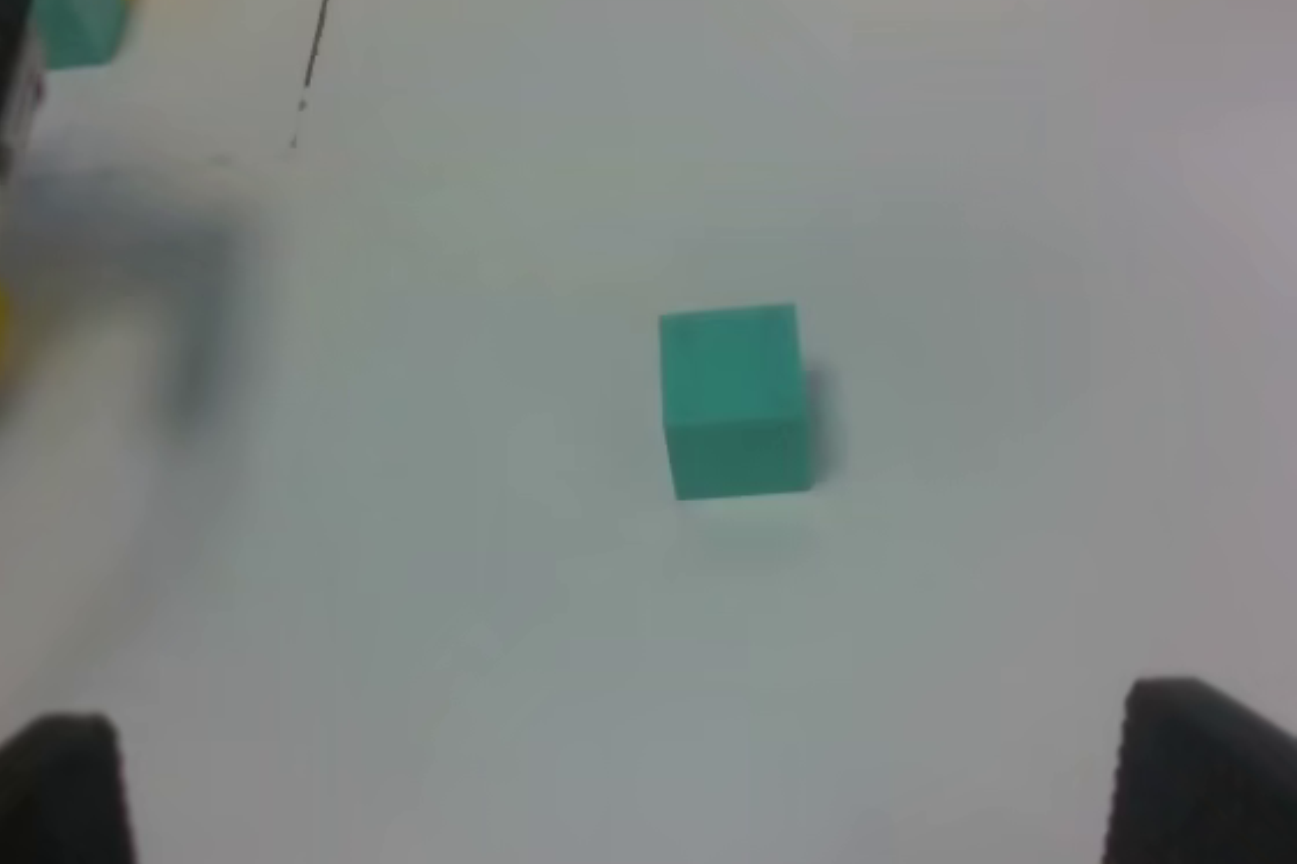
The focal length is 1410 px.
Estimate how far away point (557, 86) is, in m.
0.542
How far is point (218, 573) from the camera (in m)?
0.426
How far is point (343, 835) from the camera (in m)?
0.370
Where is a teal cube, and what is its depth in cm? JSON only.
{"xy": [737, 429], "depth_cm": 39.1}
